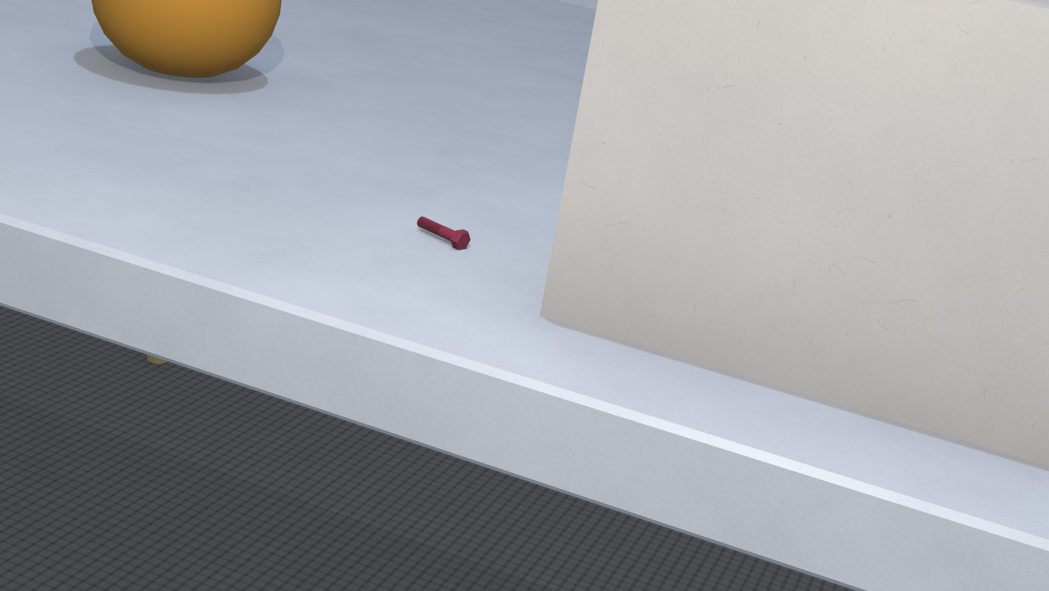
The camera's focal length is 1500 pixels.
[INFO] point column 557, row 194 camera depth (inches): 23.3
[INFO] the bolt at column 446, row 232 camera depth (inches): 20.0
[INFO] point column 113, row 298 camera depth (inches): 17.8
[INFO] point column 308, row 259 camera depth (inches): 18.5
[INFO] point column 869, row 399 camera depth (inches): 16.9
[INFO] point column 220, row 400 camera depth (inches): 76.2
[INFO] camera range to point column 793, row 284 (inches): 16.8
